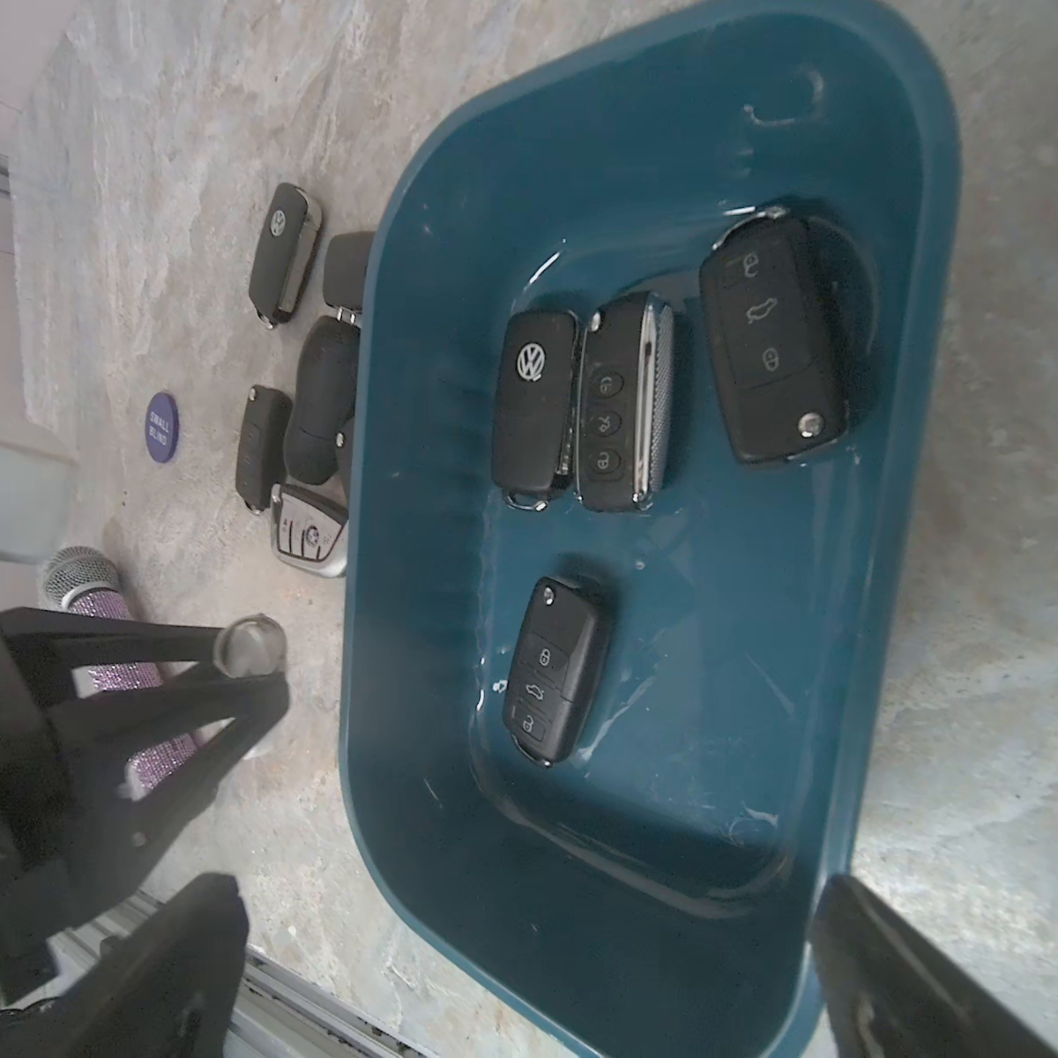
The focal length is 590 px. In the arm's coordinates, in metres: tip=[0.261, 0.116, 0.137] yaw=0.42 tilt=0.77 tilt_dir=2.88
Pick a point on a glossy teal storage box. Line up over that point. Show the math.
Glossy teal storage box: pixel (614, 879)
Going straight down, the gripper lands at: (754, 726)
Error right in the picture: about -0.048 m
Error up in the picture: about -0.059 m
Picture right, in the arm's axes = (cos(yaw), sin(yaw)) = (cos(0.42), sin(0.42)) = (0.913, 0.408)
Picture up, in the arm's axes = (-sin(yaw), cos(yaw)) = (-0.408, 0.913)
Move = error right * picture right + error up * picture up = -0.048 * (0.913, 0.408) + (-0.059) * (-0.408, 0.913) = (-0.020, -0.073) m
Target = tip + move = (0.261, 0.116) + (-0.020, -0.073) = (0.241, 0.043) m
Length of the move = sqrt((-0.020)^2 + (-0.073)^2) = 0.076 m
Lined up before moving (within 0.02 m)? 0.076 >= 0.02, so no
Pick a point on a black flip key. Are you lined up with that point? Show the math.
Black flip key: pixel (538, 358)
Going straight down, the gripper lands at: (754, 726)
Error right in the picture: about -0.072 m
Error up in the picture: about 0.120 m
Picture right, in the arm's axes = (cos(yaw), sin(yaw)) = (cos(0.42), sin(0.42)) = (0.913, 0.408)
Picture up, in the arm's axes = (-sin(yaw), cos(yaw)) = (-0.408, 0.913)
Move = error right * picture right + error up * picture up = -0.072 * (0.913, 0.408) + 0.120 * (-0.408, 0.913) = (-0.115, 0.080) m
Target = tip + move = (0.261, 0.116) + (-0.115, 0.080) = (0.146, 0.196) m
Length of the move = sqrt((-0.115)^2 + 0.080^2) = 0.140 m
Lined up (within 0.02 m)? 0.140 >= 0.02, so no
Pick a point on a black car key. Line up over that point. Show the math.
Black car key: pixel (555, 663)
Going straight down, the gripper lands at: (754, 726)
Error right in the picture: about -0.067 m
Error up in the picture: about 0.015 m
Picture right, in the arm's axes = (cos(yaw), sin(yaw)) = (cos(0.42), sin(0.42)) = (0.913, 0.408)
Picture up, in the arm's axes = (-sin(yaw), cos(yaw)) = (-0.408, 0.913)
Move = error right * picture right + error up * picture up = -0.067 * (0.913, 0.408) + 0.015 * (-0.408, 0.913) = (-0.067, -0.014) m
Target = tip + move = (0.261, 0.116) + (-0.067, -0.014) = (0.194, 0.102) m
Length of the move = sqrt((-0.067)^2 + (-0.014)^2) = 0.068 m
Lined up before moving (within 0.02 m)? 0.068 >= 0.02, so no
